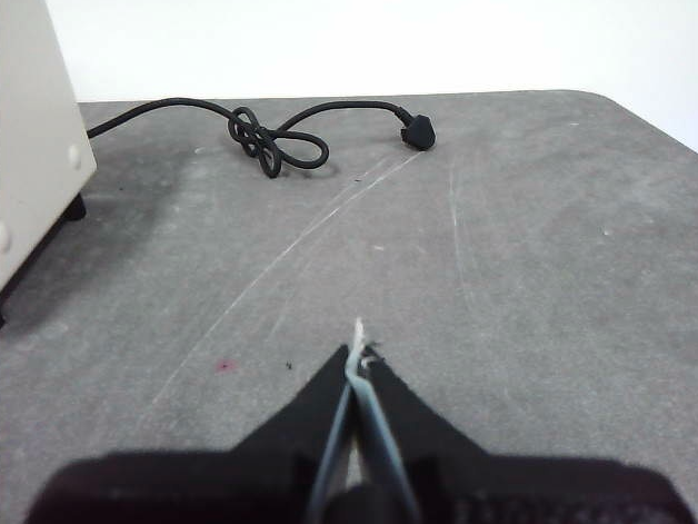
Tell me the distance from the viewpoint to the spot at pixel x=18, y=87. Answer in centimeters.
It's roughly 32.5 centimeters from the lens.
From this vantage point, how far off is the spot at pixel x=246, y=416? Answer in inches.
The depth is 10.1 inches.
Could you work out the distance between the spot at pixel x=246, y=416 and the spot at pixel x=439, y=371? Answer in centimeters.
Roughly 10.7 centimeters in a straight line.
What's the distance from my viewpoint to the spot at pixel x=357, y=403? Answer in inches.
It's 4.4 inches away.
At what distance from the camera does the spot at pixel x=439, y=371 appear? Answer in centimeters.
It's about 28.0 centimeters away.
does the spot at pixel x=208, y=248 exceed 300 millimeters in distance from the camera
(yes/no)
Yes
